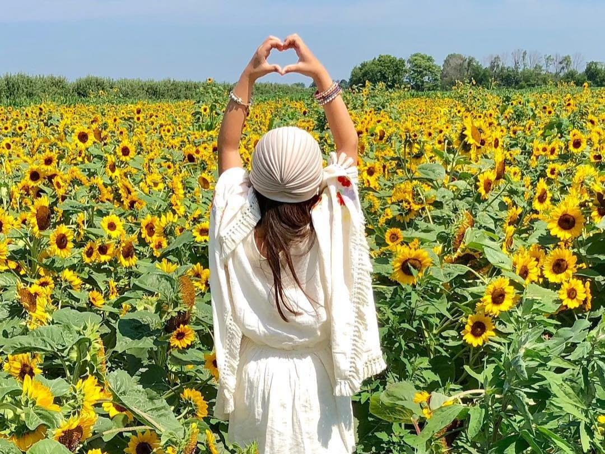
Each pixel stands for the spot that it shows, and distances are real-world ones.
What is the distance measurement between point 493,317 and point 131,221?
176 cm

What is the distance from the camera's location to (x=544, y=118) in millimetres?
5434

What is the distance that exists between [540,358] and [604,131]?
3628mm

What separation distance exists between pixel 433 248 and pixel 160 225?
3.89 feet

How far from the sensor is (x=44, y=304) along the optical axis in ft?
6.07

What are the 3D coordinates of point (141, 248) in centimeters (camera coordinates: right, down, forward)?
(-68, 9, 270)

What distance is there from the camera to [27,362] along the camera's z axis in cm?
145

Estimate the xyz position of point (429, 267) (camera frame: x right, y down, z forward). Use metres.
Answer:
(0.41, 0.13, 2.04)

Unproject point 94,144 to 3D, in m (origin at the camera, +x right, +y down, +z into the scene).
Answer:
(-1.37, -0.54, 4.19)

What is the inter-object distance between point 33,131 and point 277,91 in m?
27.2

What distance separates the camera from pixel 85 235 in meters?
2.79

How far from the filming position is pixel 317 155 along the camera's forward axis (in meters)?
1.49

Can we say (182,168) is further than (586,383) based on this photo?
Yes

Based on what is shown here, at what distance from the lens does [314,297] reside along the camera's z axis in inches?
62.5

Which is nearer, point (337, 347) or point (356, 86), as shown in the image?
point (337, 347)

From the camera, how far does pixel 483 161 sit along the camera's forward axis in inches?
112

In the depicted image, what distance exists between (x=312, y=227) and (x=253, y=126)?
5519 mm

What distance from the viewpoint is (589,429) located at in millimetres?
1288

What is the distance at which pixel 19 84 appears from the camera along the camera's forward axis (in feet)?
69.0

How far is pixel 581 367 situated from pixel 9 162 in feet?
12.2

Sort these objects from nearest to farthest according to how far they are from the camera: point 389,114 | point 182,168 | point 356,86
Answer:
1. point 182,168
2. point 389,114
3. point 356,86

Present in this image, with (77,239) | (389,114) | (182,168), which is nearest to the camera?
(77,239)
